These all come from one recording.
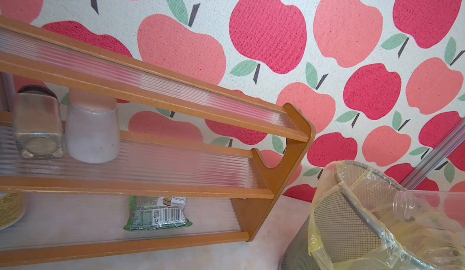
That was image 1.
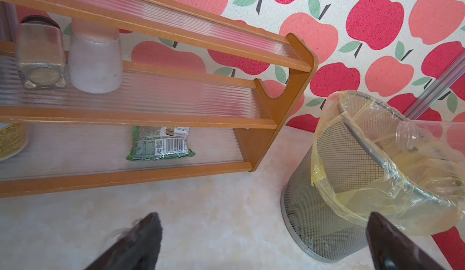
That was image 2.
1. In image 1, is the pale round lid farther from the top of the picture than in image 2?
Yes.
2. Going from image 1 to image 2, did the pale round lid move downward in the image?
No.
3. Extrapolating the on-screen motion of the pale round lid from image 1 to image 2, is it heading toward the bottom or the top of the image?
The top.
